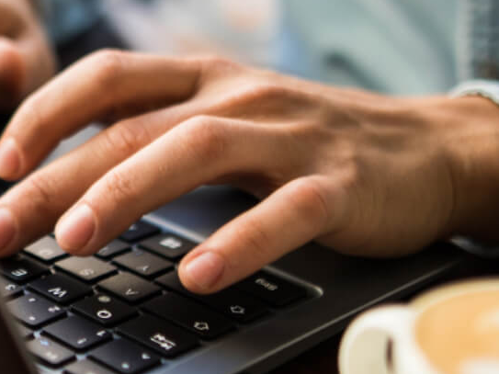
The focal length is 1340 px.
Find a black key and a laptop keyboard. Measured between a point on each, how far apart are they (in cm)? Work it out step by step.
Black key: pixel (221, 300), depth ≈ 44.5 cm
Laptop keyboard: pixel (124, 303), depth ≈ 43.6 cm
Difference across the image ≈ 3.2 cm
Depth difference = 44.5 - 43.6 = 0.9 cm
Total distance = sqrt(difference across the image^2 + depth difference^2) = sqrt(3.2^2 + 0.9^2) = 3.3 cm
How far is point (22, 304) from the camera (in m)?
0.432
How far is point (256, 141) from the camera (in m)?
0.481
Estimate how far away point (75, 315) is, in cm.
42.7
